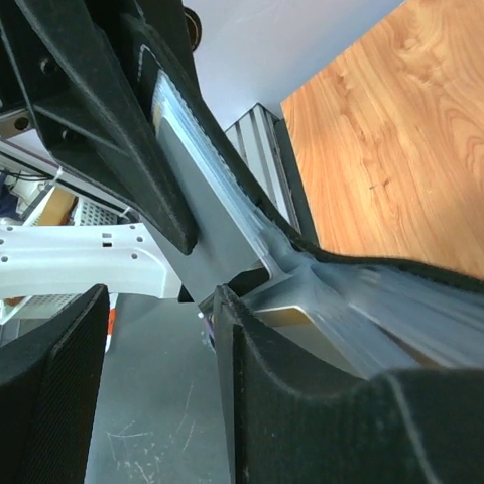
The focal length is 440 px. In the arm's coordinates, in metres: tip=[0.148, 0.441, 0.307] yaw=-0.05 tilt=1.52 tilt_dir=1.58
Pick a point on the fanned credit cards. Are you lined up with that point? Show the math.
Fanned credit cards: pixel (421, 318)
Spot straight below the gripper: (468, 429)
Gap right in the picture ≈ 0.071 m (as if seen from straight overhead; perspective puts the point's pixel left of the landing spot)
Gap up in the picture ≈ -0.026 m (as if seen from straight overhead; perspective puts the point's pixel above the landing spot)
Picture right, in the arm's axes = (cos(yaw), sin(yaw)) = (cos(-0.05), sin(-0.05)) = (0.999, -0.050)
Picture up, in the arm's axes = (-sin(yaw), cos(yaw)) = (0.050, 0.999)
Move = gap right * picture right + gap up * picture up = 0.071 * (0.999, -0.050) + (-0.026) * (0.050, 0.999) = (0.070, -0.030) m
Goal = tip + move = (0.148, 0.441) + (0.070, -0.030) = (0.218, 0.411) m
Length of the move = sqrt(0.070^2 + (-0.030)^2) = 0.076 m
Lined up (within 0.02 m)? 0.076 >= 0.02, so no
